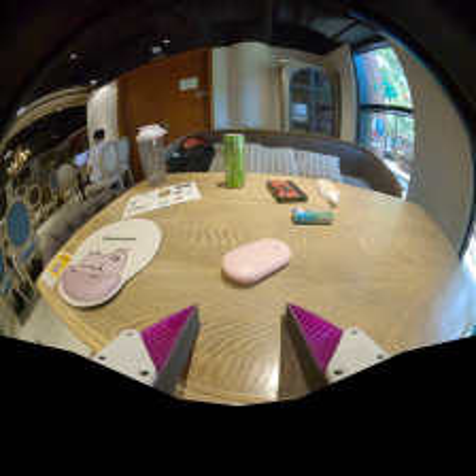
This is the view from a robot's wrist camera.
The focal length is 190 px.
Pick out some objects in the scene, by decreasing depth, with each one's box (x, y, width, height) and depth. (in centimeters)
blue upholstered chair: [117, 136, 17, 49]; 244.2 cm
blue upholstered chair: [85, 140, 38, 58]; 203.9 cm
black backpack: [166, 136, 49, 38]; 134.9 cm
striped cushion: [208, 142, 87, 34]; 119.2 cm
striped cushion: [293, 151, 51, 32]; 114.5 cm
white paper sheet: [123, 183, 79, 36]; 50.8 cm
white plastic object: [136, 125, 30, 62]; 48.2 cm
white plastic object: [317, 178, 23, 28]; 46.4 cm
green can: [223, 134, 23, 55]; 45.9 cm
blue green battery: [293, 208, 41, 17]; 34.7 cm
cartoon mouse pad: [60, 219, 102, 89]; 29.5 cm
pink computer mouse: [223, 238, 68, 45]; 24.9 cm
white plastic object: [94, 329, 63, 58]; 7.2 cm
white plastic object: [325, 327, 64, 55]; 6.9 cm

